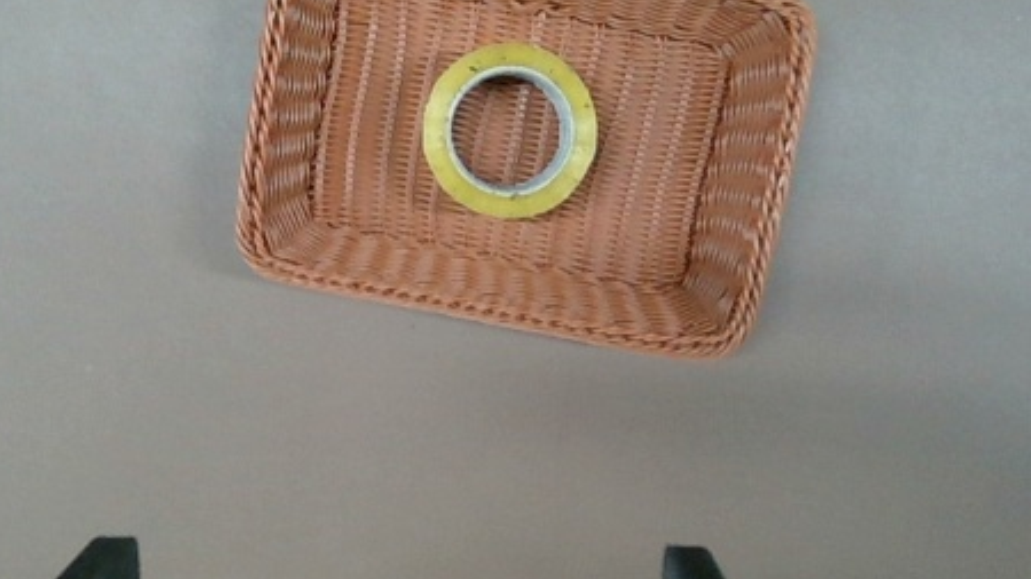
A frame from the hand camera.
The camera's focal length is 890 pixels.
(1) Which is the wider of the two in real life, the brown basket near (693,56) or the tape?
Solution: the brown basket
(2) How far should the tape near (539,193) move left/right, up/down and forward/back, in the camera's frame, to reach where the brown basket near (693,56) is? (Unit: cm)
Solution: right 11.0 cm, up 9.8 cm, forward 3.4 cm
